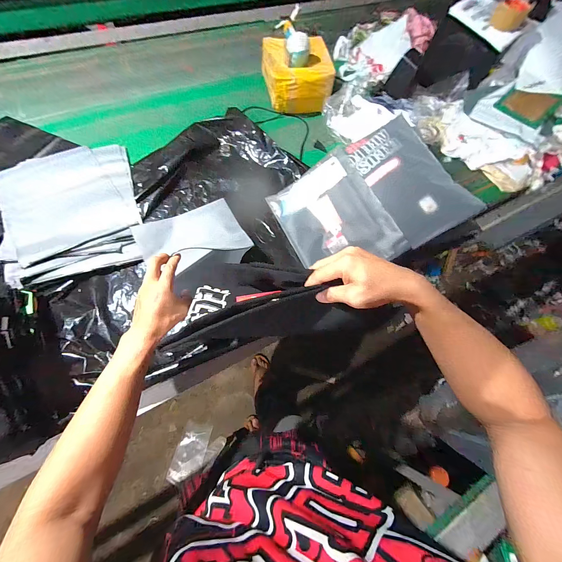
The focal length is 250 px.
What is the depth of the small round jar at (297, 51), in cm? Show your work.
Opposite edges: (297, 31), (297, 67)
Actual size ≈ 11.5 cm
Size in pixels = 67 − 31 = 36 px
Depth = focal length × actual size ÷ size in pixels = 250 × 11.5 ÷ 36 = 79.9 cm
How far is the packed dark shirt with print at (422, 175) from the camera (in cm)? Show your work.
Opposite edges: (380, 127), (449, 230)
Actual size ≈ 30.4 cm
Size in pixels = √((449 − 380)² + (230 − 127)²) = 124 px
Depth = focal length × actual size ÷ size in pixels = 250 × 30.4 ÷ 124 = 61.3 cm
